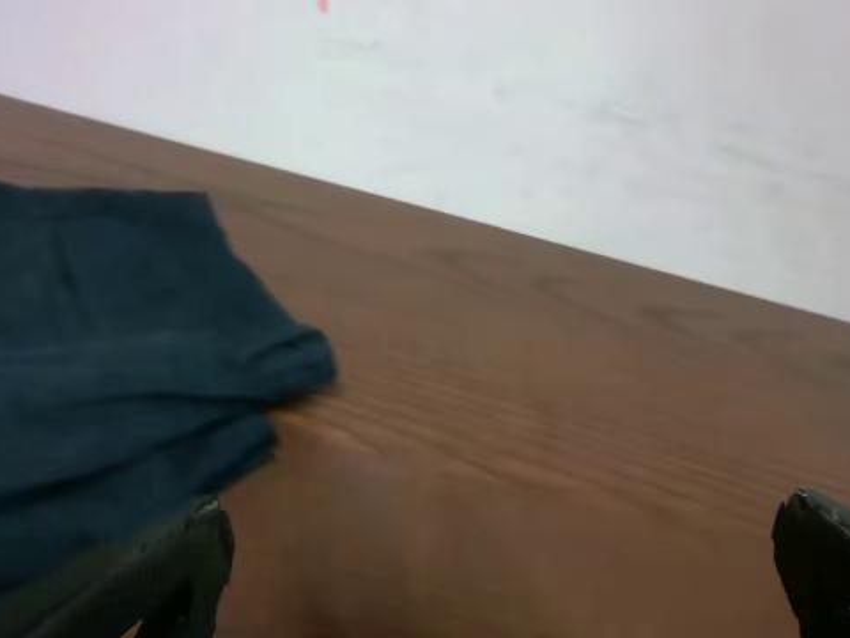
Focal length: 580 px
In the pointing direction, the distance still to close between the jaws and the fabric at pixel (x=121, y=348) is 6 in.
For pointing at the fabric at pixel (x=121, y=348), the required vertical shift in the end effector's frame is down.
